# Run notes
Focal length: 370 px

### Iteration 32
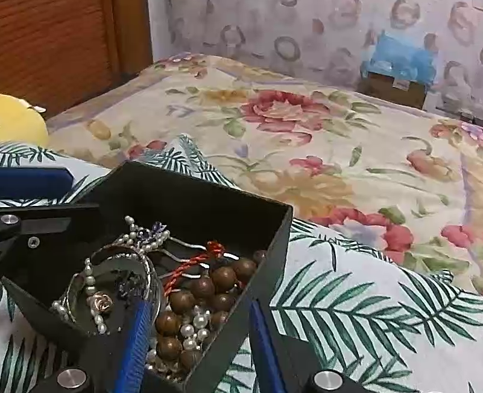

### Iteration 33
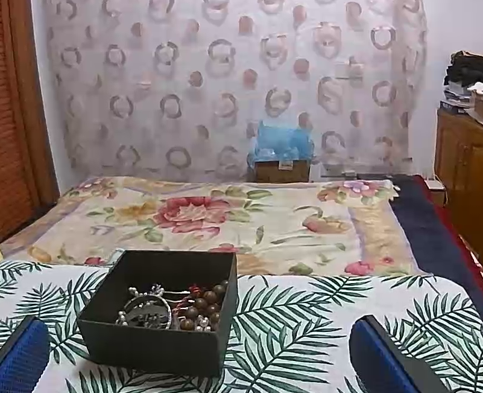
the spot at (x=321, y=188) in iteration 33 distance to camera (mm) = 1455
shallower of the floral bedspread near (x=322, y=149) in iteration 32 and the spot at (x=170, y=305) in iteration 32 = spot at (x=170, y=305) in iteration 32
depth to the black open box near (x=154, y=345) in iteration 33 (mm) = 288
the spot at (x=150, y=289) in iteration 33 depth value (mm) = 404
